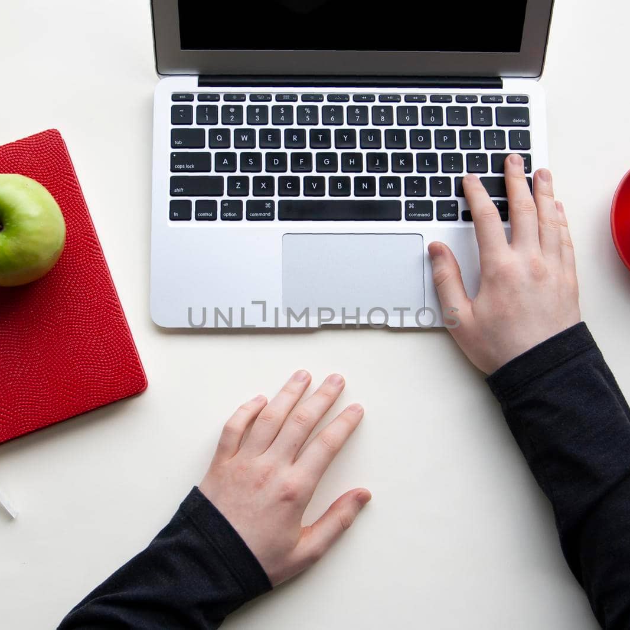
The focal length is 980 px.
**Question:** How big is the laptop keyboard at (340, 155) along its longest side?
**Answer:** Approx. 27.2 cm.

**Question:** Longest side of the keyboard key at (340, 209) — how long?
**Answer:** Approx. 9.0 cm.

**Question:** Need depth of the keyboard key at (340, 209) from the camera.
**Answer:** Approx. 72.9 cm.

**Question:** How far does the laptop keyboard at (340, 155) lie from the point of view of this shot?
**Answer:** Approx. 73.5 cm.

